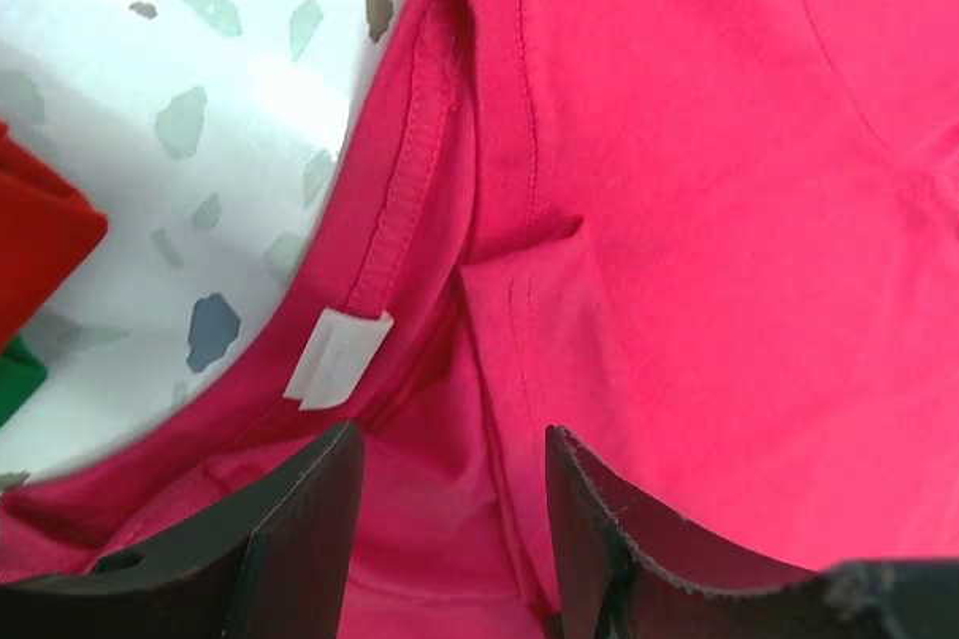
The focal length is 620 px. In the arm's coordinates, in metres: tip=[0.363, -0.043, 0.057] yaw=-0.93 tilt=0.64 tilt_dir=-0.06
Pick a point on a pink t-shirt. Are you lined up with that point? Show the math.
Pink t-shirt: at (653, 197)
Where the gripper would land if lowered vertically: (398, 374)
Gap right in the picture ~ 0.093 m
Gap up in the picture ~ 0.045 m
Picture right, in the arm's axes = (cos(yaw), sin(yaw)) = (cos(-0.93), sin(-0.93)) = (0.598, -0.802)
Picture up, in the arm's axes = (-sin(yaw), cos(yaw)) = (0.802, 0.598)
Move = gap right * picture right + gap up * picture up = 0.093 * (0.598, -0.802) + 0.045 * (0.802, 0.598) = (0.092, -0.048) m
New position = tip + move = (0.363, -0.043) + (0.092, -0.048) = (0.455, -0.091) m
Length of the move = sqrt(0.092**2 + (-0.048)**2) = 0.104 m
Lined up (within 0.02 m)? 0.104 >= 0.02, so no
